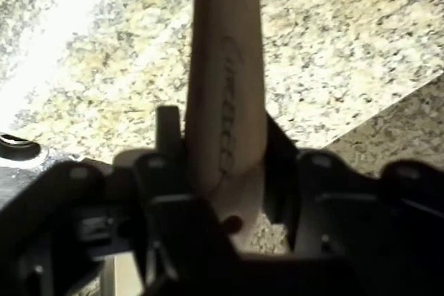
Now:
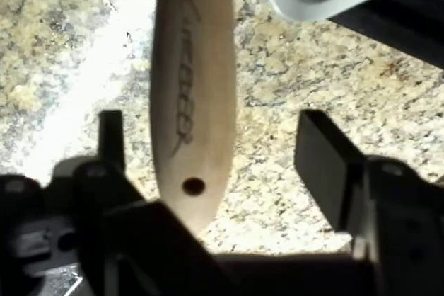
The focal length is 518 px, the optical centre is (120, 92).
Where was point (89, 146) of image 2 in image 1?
[76, 32]
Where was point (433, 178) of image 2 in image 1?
[396, 98]
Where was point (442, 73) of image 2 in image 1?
out of view
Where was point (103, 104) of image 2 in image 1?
out of view
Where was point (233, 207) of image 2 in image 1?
hidden
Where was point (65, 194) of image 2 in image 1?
on the gripper
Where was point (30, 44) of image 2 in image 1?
out of view
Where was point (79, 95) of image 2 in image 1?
out of view
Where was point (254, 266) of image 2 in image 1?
on the gripper
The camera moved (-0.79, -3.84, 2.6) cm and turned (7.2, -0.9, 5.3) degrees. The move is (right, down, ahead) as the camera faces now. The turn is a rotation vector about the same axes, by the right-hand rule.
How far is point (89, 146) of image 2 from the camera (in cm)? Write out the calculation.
In image 1: (76, 32)
Lens distortion: small
Corrected for the turn = (76, 32) rotated by (-7.2, 0.9, -5.3) degrees = (82, 101)
Disparity in y = 101 - 146 = -45 px
Pixels from centre = 101 - 92 = 9 px
Depth = (focal length · move down - pixels from centre · move ahead) / disparity = (518 · (-3.84) - 9 · 2.6) / (-45) = (-1989.12 - 23.4) / (-45) = -2012.52 / (-45) = 44.7 cm
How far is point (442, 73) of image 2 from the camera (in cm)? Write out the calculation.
In image 1: out of view, so can't triangulate
Depth ≈ 42.4 cm
